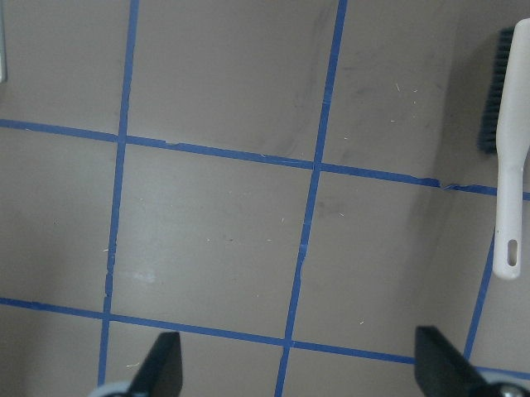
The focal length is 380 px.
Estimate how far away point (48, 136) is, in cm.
47.9
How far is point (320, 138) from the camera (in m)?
0.47
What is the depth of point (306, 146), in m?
0.47
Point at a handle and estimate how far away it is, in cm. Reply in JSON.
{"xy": [507, 252], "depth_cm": 39.8}
